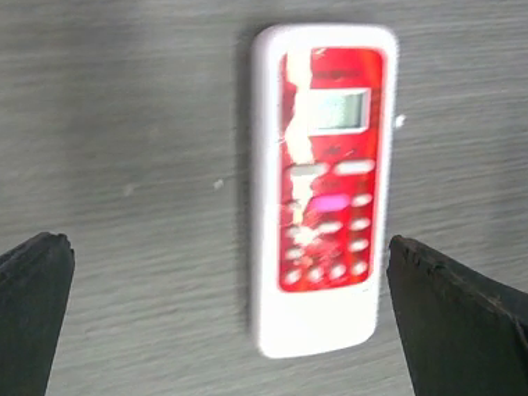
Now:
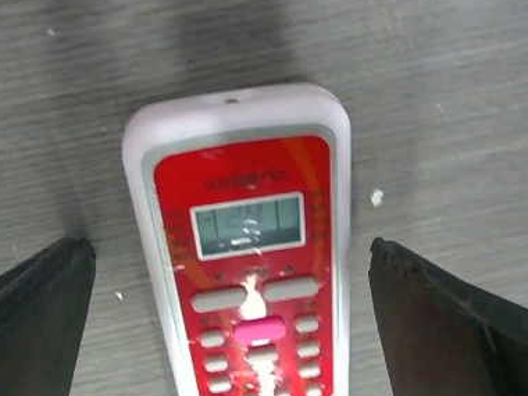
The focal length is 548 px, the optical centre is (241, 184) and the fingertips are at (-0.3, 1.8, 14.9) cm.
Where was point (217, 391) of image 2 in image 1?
[291, 258]
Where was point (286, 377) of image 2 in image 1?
[342, 251]
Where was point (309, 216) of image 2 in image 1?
[371, 108]
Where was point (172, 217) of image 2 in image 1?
[285, 98]
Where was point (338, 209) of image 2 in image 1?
[386, 111]
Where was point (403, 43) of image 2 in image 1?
[419, 12]
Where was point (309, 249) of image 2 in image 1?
[368, 135]
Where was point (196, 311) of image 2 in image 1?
[288, 180]
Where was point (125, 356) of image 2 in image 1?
[211, 244]
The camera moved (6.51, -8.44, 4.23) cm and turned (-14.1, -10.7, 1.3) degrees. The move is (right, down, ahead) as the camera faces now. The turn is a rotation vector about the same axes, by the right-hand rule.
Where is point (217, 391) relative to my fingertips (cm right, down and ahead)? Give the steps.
Same point in image 1: (291, 258)
Lens distortion: small
With the camera's turn undone = (291, 258) rotated by (14.1, 10.7, -1.3) degrees = (398, 120)
Parallax in y = 120 - 391 = -271 px
Pixels from centre = 120 - 184 = -64 px
Depth = (focal length · move down - pixels from centre · move ahead) / parallax = (548 · (-8.44) - (-64) · 4.23) / (-271) = (-4625.12 - (-270.72)) / (-271) = -4354.4 / (-271) = 16.1 cm
Right of the camera = (x - centre x) · depth / focal length = (217 - 241) · 16.1 / 548 = -0.7 cm
Down from the camera = (y - centre y) · depth / focal length = (391 - 184) · 16.1 / 548 = 6.1 cm
Offset = (right, down, depth) - fingertips = (-0.7, 6.1, 16.1) - (-0.3, 1.8, 14.9) = (-0.4, 4.3, 1.2) cm
Would the fingertips close on that exact spot? no
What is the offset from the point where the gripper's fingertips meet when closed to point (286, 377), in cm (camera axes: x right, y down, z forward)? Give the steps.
Same point in image 1: (342, 251)
Lens distortion: small
With the camera's turn undone = (342, 251) rotated by (14.1, 10.7, -1.3) degrees = (454, 111)
Parallax in y = 111 - 377 = -266 px
Pixels from centre = 111 - 184 = -73 px
Depth = (focal length · move down - pixels from centre · move ahead) / parallax = (548 · (-8.44) - (-73) · 4.23) / (-266) = (-4625.12 - (-308.79)) / (-266) = -4316.33 / (-266) = 16.2 cm
Right of the camera = (x - centre x) · depth / focal length = (286 - 241) · 16.2 / 548 = 1.3 cm
Down from the camera = (y - centre y) · depth / focal length = (377 - 184) · 16.2 / 548 = 5.7 cm
Offset = (right, down, depth) - fingertips = (1.3, 5.7, 16.2) - (-0.3, 1.8, 14.9) = (1.6, 3.9, 1.3) cm
Would the fingertips close on that exact spot? no
